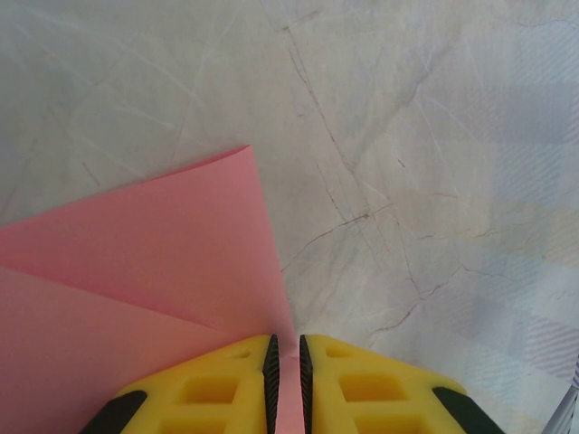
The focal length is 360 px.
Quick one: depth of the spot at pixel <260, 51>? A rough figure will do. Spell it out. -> Eight centimetres.
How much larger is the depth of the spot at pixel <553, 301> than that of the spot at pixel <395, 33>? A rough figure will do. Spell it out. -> Twenty-one centimetres.
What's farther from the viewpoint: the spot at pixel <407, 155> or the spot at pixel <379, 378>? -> The spot at pixel <407, 155>.
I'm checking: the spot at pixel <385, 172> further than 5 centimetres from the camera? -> Yep.
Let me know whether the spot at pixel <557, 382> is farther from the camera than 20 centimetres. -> Yep.
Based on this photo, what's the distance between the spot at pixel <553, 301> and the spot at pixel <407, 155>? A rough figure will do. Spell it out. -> Twenty-nine centimetres.
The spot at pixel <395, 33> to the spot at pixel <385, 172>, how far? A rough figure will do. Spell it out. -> Four centimetres.
